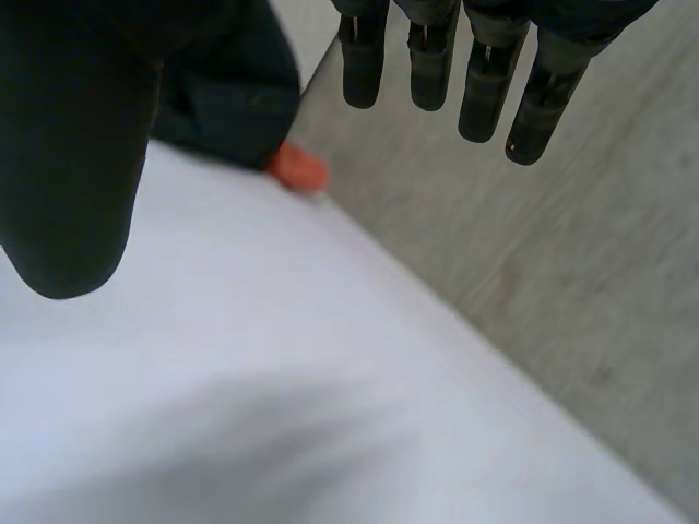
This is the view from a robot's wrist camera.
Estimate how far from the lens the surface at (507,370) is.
64.0 cm
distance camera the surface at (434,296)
72.7 cm
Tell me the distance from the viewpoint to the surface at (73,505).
15.8 cm
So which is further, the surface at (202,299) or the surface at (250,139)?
The surface at (250,139)
